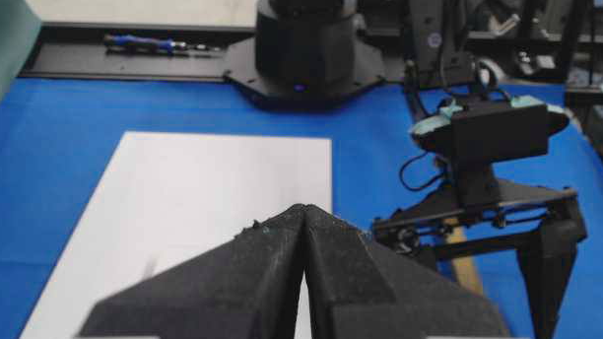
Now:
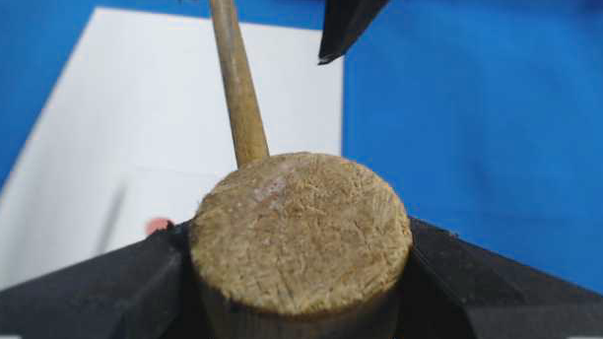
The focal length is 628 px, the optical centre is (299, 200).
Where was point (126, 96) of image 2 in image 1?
[153, 196]
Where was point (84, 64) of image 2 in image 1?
[116, 174]
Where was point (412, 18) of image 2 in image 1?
[388, 125]
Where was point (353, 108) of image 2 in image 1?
[342, 196]
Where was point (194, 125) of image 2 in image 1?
[211, 215]
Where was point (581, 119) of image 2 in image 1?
hidden
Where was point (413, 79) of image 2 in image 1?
[392, 171]
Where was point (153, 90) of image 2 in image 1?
[175, 190]
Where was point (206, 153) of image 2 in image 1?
[222, 235]
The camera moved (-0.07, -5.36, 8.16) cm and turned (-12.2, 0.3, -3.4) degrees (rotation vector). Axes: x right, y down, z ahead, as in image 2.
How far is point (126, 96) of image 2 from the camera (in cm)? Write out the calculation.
In image 1: (153, 196)
Lens distortion: small
Corrected for the turn = (153, 196) rotated by (12.2, -0.3, 3.4) degrees = (150, 51)
Shift in y = 51 − 96 = -45 px
Pixels from centre = 51 − 200 = -149 px
Depth = (focal length × move down − pixels from centre × move ahead) / shift = (628 × (-5.36) − (-149) × 8.16) / (-45) = (-3366.08 − (-1215.84)) / (-45) = -2150.24 / (-45) = 47.8 cm
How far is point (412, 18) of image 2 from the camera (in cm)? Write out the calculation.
In image 1: (388, 125)
Lens distortion: small
Corrected for the turn = (388, 125) rotated by (12.2, -0.3, 3.4) degrees = (398, -10)
Shift in y = -10 − 18 = -28 px
Pixels from centre = -10 − 200 = -210 px
Depth = (focal length × move down − pixels from centre × move ahead) / shift = (628 × (-5.36) − (-210) × 8.16) / (-28) = (-3366.08 − (-1713.6)) / (-28) = -1652.48 / (-28) = 59.0 cm
